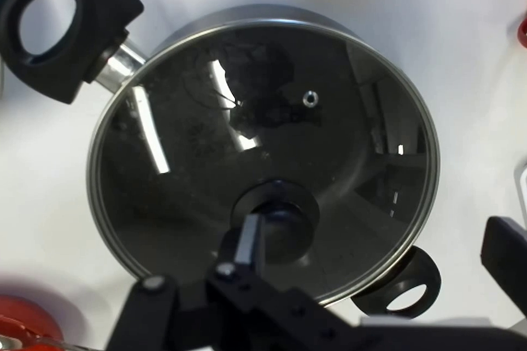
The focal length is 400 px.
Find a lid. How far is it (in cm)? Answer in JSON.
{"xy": [270, 105], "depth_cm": 24.5}
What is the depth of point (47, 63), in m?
0.22
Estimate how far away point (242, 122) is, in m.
0.25
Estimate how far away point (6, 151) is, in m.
0.35
